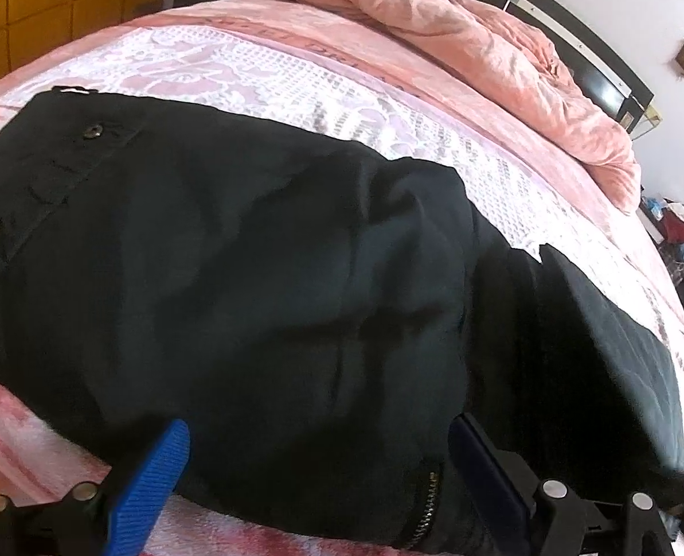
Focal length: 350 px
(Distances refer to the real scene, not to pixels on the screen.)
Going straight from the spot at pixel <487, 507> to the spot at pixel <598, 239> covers 62.1 centimetres.
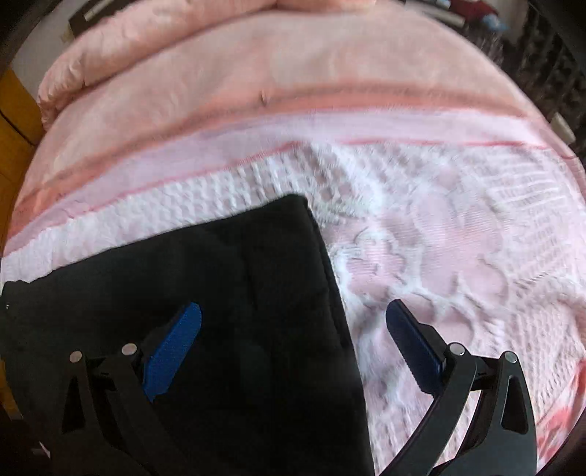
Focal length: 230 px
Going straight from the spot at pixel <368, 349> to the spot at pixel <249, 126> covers 18.8 centimetres.
